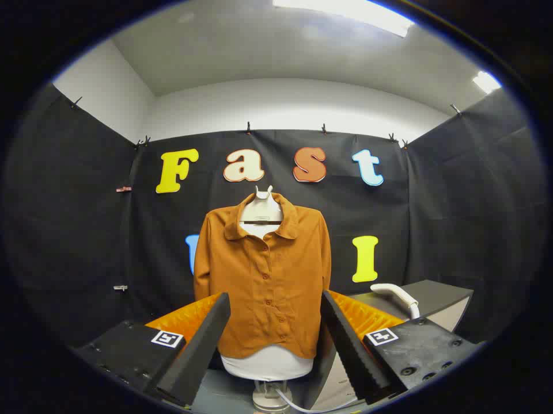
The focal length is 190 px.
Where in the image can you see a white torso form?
[267, 363]

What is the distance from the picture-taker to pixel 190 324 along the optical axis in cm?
8.7

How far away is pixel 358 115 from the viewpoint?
141.6 cm

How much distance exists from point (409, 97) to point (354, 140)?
173.6 centimetres

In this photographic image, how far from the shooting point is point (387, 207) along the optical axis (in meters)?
1.042

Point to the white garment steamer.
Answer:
[395,294]

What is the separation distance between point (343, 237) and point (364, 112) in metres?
1.377

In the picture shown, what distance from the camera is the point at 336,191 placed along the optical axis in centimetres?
106.2

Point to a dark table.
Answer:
(438, 296)

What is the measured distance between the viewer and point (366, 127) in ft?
4.505

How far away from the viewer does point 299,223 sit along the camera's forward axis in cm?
57.6

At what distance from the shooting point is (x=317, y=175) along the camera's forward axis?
3.540 feet

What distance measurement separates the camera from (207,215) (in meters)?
0.608

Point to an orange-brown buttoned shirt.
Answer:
(265, 282)

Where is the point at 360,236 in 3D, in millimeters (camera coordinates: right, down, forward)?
(483, 188, 1000)

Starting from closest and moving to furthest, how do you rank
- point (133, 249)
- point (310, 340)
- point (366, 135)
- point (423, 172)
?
point (310, 340) → point (133, 249) → point (423, 172) → point (366, 135)

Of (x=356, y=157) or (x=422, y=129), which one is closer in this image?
(x=356, y=157)

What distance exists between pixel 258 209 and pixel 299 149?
2.262ft

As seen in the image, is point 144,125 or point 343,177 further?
point 144,125

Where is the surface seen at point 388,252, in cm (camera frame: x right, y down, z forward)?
(68.1, 31.0, 97.1)

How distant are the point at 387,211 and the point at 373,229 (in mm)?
170

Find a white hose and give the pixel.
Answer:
(284, 397)
